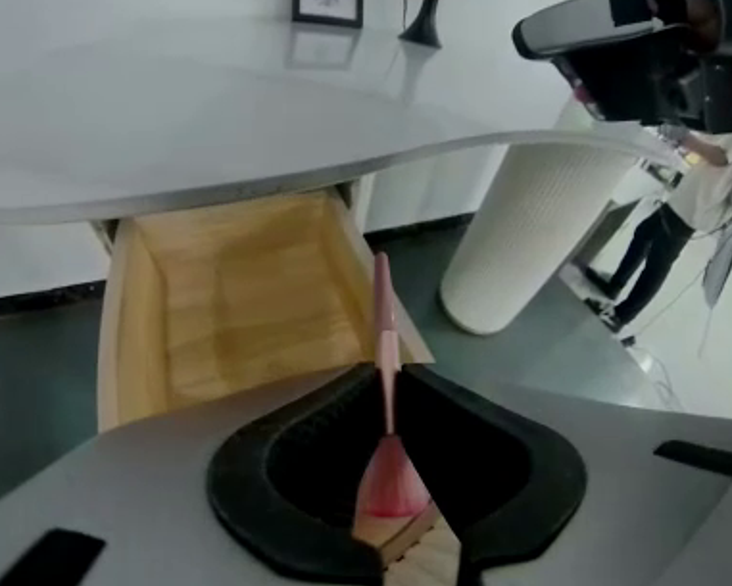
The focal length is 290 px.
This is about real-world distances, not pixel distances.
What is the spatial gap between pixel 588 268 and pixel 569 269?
0.144 meters

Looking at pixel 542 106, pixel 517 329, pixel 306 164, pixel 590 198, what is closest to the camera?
pixel 306 164

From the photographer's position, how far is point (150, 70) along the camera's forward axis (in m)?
0.165

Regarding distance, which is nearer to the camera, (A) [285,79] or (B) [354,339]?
(A) [285,79]

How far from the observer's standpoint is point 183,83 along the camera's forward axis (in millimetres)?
153

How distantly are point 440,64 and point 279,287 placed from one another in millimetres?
375

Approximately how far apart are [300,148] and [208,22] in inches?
19.84

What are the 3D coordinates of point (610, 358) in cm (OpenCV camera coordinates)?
(104.7, 34.1, 106.6)

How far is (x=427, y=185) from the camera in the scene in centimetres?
111.5

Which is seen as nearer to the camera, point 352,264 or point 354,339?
point 352,264

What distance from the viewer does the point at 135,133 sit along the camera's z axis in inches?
4.26

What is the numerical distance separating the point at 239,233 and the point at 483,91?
314mm

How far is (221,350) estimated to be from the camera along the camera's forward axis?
0.935ft

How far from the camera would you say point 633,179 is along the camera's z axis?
43.56 inches

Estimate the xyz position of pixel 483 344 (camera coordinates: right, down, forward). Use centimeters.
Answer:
(41.3, 19.6, 101.5)

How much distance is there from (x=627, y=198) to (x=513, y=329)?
2.635 feet

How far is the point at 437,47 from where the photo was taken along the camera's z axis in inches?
17.84

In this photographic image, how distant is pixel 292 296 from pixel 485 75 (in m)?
0.418

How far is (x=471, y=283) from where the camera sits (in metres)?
0.849

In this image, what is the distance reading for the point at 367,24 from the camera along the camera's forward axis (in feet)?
1.526

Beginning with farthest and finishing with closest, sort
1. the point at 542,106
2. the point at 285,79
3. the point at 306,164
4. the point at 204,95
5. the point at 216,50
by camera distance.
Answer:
the point at 542,106 → the point at 216,50 → the point at 285,79 → the point at 204,95 → the point at 306,164

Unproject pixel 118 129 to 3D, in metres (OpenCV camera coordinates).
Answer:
(-0.131, -0.076, 0.110)

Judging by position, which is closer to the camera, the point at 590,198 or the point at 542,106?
the point at 542,106
